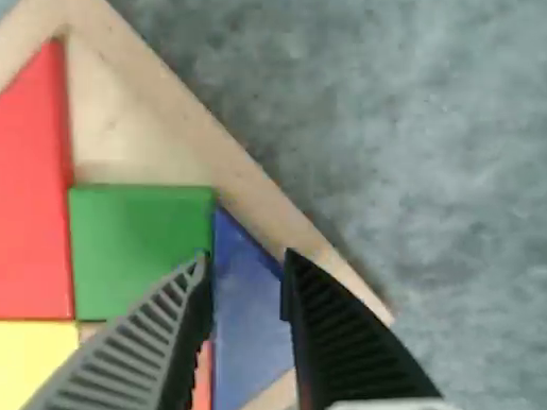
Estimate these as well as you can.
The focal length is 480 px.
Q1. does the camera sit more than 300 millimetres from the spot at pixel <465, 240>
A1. No.

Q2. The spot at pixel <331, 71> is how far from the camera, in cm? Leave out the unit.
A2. 11.6

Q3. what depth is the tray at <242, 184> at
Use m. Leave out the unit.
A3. 0.122

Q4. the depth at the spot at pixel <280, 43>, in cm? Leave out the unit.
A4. 11.3

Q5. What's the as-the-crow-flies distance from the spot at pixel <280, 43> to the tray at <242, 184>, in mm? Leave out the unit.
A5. 35

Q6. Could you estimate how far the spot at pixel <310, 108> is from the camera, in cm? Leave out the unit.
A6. 11.9

